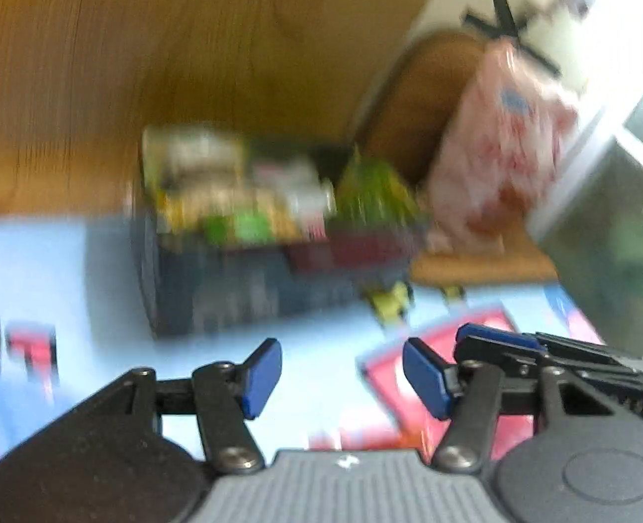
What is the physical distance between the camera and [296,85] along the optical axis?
29.4cm

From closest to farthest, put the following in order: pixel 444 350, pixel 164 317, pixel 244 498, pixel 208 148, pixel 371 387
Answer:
pixel 244 498
pixel 164 317
pixel 371 387
pixel 208 148
pixel 444 350

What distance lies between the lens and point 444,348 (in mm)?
293

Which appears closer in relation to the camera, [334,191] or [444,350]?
[444,350]

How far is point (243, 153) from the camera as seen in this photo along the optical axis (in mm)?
287

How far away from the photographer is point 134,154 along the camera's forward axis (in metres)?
0.278

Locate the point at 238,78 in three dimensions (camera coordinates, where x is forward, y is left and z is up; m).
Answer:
(0.270, 0.069, 0.148)

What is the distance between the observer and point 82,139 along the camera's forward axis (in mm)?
247

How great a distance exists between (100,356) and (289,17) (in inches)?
10.54

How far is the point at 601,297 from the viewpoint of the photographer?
0.488m

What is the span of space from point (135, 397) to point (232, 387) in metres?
0.027

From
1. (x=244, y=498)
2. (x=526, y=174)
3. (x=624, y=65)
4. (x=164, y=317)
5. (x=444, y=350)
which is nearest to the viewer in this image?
(x=244, y=498)

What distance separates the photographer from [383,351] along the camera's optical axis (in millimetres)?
270

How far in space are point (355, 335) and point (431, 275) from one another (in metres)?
0.119

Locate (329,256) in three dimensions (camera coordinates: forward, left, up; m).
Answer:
(0.228, -0.005, 0.003)

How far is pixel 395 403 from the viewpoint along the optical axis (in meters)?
0.238

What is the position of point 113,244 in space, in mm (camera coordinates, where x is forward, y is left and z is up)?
(251, 159, 13)

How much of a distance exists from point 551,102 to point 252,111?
30.6cm

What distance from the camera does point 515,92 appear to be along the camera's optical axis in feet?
0.937

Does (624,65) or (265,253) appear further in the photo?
(624,65)

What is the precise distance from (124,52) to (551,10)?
1.367 feet

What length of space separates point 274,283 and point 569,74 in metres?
0.537

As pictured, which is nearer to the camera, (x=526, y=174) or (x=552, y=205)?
(x=526, y=174)
